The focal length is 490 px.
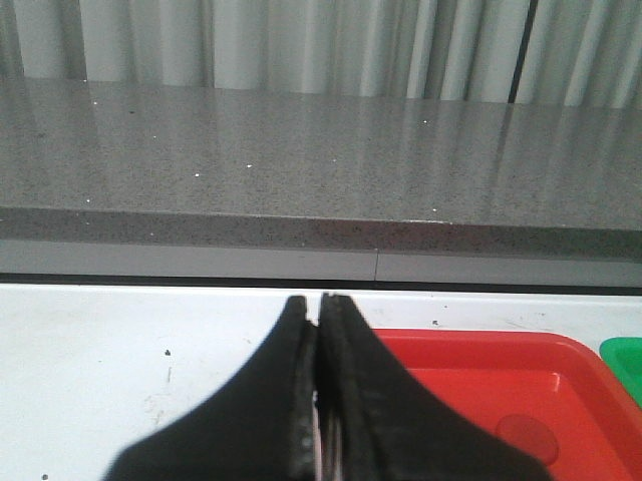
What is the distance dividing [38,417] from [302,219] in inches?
11.85

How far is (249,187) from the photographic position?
0.615m

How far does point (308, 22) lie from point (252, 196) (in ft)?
1.998

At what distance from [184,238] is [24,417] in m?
0.225

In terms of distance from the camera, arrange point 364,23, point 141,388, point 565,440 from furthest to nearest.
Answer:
point 364,23 > point 141,388 > point 565,440

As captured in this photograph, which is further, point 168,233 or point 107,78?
point 107,78

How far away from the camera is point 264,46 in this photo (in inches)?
43.66

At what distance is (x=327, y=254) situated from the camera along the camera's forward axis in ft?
1.876

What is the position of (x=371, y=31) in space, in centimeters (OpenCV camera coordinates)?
(10.8, -40.5, 107.0)

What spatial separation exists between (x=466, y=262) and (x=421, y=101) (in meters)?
0.633

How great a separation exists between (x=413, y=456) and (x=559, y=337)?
482 mm

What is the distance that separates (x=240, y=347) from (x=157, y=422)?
0.109 metres

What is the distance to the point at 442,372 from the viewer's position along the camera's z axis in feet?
1.551

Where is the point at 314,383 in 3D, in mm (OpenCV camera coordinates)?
(-1, 33, 99)

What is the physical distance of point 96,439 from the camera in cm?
38.8

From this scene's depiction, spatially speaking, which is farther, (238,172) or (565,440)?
(238,172)

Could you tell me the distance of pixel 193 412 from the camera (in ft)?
0.230

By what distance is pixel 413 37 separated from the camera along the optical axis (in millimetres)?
1102

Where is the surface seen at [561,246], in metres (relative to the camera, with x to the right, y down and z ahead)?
(0.273, 0.032, 0.565)

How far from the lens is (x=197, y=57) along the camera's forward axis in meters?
1.104

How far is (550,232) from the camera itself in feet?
1.830

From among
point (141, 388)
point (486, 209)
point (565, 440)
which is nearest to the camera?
point (565, 440)

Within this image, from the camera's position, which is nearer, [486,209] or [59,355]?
[59,355]
